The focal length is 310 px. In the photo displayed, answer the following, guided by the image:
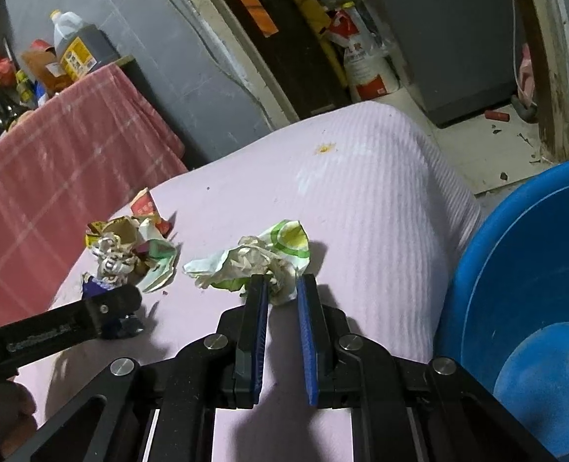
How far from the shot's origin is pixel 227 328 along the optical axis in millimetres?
93

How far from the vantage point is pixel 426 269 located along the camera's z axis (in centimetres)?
13.3

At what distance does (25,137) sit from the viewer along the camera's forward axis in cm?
35.1

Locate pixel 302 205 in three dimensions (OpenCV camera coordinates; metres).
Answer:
(0.011, -0.015, 0.182)

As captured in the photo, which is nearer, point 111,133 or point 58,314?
point 58,314

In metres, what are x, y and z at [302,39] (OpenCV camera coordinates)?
(0.087, -0.879, 1.200)

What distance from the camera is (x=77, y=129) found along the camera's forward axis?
446 mm

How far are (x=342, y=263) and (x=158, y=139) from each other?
24.25 inches

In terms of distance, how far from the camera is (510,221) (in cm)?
19.5

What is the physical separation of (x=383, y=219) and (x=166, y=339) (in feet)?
0.450

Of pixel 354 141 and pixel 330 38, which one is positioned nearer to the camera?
pixel 354 141

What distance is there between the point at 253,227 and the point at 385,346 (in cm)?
11.8

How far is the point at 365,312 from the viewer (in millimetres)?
111

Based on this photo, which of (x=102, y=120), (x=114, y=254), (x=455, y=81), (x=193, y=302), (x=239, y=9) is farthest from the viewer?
(x=455, y=81)

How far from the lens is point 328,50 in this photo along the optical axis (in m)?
1.303

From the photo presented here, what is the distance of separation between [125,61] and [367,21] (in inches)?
46.09

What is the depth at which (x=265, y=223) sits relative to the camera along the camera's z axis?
18.9cm

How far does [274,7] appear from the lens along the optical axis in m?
1.106

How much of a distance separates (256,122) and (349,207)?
58.8 cm

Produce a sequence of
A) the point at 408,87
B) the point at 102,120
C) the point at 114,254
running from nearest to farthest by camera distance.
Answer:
the point at 114,254, the point at 102,120, the point at 408,87

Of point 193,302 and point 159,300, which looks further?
point 159,300

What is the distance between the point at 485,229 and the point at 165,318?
23.8cm

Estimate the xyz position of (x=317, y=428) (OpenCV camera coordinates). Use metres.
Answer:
(0.011, 0.068, 0.088)
